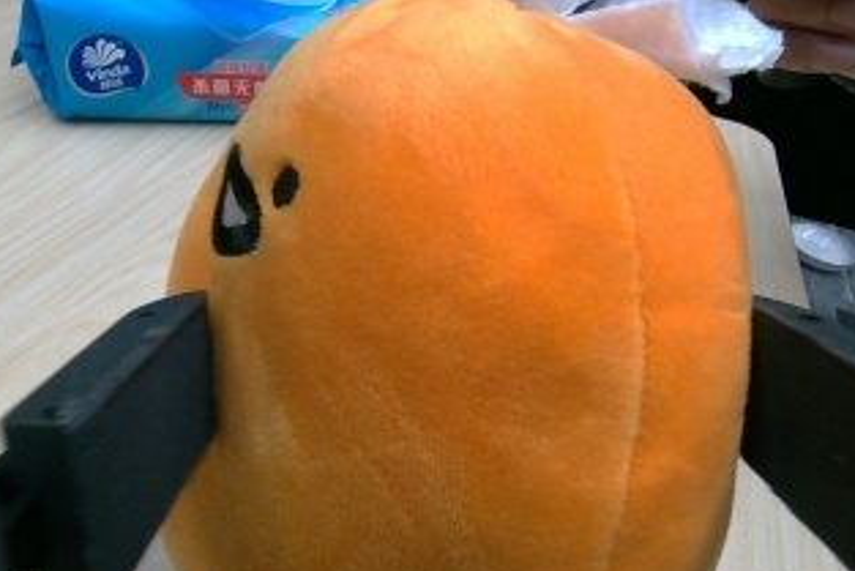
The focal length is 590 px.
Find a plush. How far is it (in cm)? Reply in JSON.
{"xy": [463, 249], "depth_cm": 6.8}
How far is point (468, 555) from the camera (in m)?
0.07
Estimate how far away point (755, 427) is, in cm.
8.6
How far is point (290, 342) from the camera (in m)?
0.07
